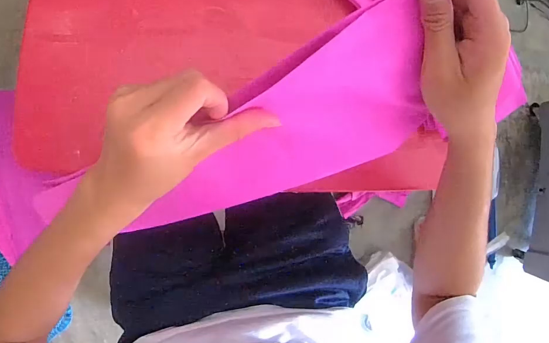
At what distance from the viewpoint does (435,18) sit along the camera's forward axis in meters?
0.194

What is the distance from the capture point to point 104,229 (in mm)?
258

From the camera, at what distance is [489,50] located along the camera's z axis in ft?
0.591

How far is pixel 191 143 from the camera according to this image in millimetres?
239

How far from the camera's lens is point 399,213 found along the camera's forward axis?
951 millimetres

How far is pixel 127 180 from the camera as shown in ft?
0.764

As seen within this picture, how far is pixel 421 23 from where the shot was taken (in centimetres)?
20.8

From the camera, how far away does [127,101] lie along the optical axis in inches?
7.86
